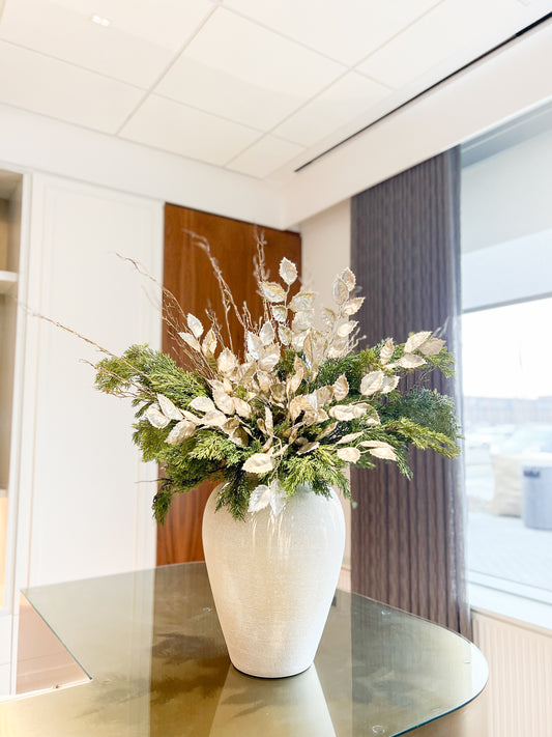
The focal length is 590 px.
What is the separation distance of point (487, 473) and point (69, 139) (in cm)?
249

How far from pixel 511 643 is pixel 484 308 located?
1408 mm

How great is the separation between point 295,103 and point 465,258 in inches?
40.9

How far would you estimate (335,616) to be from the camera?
4.38 ft

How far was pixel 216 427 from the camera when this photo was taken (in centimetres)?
100

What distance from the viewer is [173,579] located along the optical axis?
1.65 meters

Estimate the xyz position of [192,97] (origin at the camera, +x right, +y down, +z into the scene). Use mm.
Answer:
(-352, -1134, 2494)

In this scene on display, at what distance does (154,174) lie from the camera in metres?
3.01

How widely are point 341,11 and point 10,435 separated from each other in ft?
6.91

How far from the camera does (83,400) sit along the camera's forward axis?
2.76 metres

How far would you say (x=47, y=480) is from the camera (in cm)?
264

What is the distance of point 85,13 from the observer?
1.97m

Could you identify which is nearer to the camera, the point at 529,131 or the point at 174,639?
the point at 174,639

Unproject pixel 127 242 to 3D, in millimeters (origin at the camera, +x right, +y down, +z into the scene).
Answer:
(-736, -628, 2953)

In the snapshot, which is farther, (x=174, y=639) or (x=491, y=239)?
(x=491, y=239)

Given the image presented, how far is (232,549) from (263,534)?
0.21 ft

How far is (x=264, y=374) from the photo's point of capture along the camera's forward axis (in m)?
1.01

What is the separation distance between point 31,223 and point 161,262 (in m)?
0.63

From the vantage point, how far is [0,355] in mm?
2920

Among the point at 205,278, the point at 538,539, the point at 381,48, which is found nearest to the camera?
the point at 381,48

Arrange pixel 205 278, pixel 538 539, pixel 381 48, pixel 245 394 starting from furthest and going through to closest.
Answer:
pixel 205 278, pixel 538 539, pixel 381 48, pixel 245 394

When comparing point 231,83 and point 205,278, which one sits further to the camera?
point 205,278

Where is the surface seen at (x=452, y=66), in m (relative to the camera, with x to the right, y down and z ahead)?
(0.68, -1.16, 2.29)
